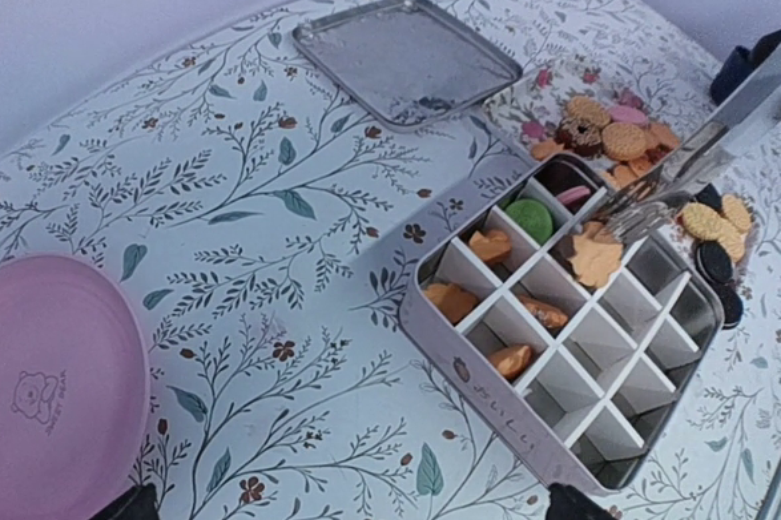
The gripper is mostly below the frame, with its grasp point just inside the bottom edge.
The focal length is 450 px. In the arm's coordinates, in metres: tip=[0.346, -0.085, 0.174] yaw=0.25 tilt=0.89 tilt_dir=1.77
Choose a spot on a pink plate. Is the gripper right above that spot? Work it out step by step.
Pink plate: at (29, 394)
Spot straight below the gripper: (334, 500)
Gap right in the image: about -0.212 m
Gap up in the image: about 0.049 m
Image right, in the arm's axes = (cos(yaw), sin(yaw)) = (cos(0.25), sin(0.25)) = (0.969, 0.247)
Image up, in the arm's axes = (-sin(yaw), cos(yaw)) = (-0.247, 0.969)
Move = gap right * image right + gap up * image up = -0.212 * (0.969, 0.247) + 0.049 * (-0.247, 0.969) = (-0.218, -0.005) m
New position = tip + move = (0.346, -0.085) + (-0.218, -0.005) = (0.128, -0.090) m
Distance to move = sqrt((-0.218)^2 + (-0.005)^2) = 0.218 m
Lined up (within 0.02 m)? 0.218 >= 0.02, so no
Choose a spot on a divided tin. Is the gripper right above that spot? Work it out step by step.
Divided tin: at (504, 420)
Spot straight below the gripper: (334, 500)
Gap right in the image: about 0.099 m
Gap up in the image: about 0.044 m
Image right, in the arm's axes = (cos(yaw), sin(yaw)) = (cos(0.25), sin(0.25)) = (0.969, 0.247)
Image up, in the arm's axes = (-sin(yaw), cos(yaw)) = (-0.247, 0.969)
Move = gap right * image right + gap up * image up = 0.099 * (0.969, 0.247) + 0.044 * (-0.247, 0.969) = (0.085, 0.067) m
New position = tip + move = (0.346, -0.085) + (0.085, 0.067) = (0.431, -0.018) m
Distance to move = sqrt(0.085^2 + 0.067^2) = 0.108 m
Lined up (within 0.02 m)? 0.108 >= 0.02, so no
